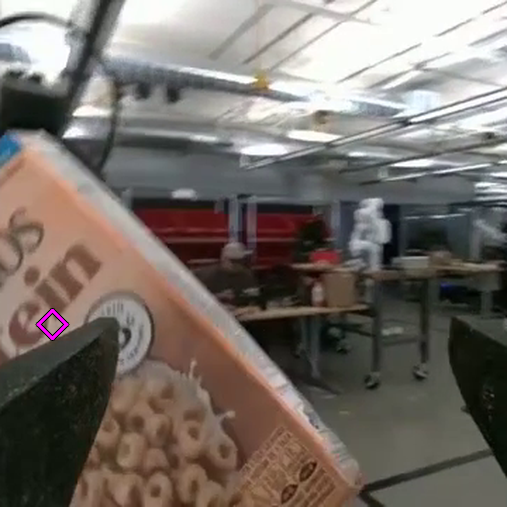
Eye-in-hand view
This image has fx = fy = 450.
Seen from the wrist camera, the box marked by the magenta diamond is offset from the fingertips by 115mm left.
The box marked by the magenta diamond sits 255mm from the camera.
